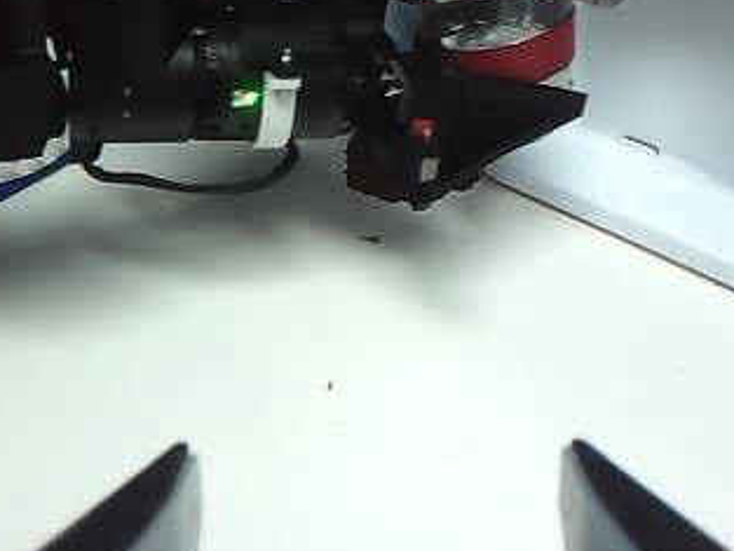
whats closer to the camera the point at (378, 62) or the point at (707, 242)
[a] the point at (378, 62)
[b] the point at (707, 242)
[a] the point at (378, 62)
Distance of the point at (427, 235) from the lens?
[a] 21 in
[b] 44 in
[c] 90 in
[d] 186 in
[a] 21 in
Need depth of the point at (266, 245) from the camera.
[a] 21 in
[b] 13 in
[a] 21 in
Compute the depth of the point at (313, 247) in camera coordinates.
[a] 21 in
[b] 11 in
[a] 21 in
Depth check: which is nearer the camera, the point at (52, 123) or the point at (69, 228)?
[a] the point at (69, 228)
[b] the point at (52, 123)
[b] the point at (52, 123)
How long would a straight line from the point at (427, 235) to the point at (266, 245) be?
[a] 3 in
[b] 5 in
[a] 3 in
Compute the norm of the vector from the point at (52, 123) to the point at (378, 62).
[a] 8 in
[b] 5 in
[b] 5 in
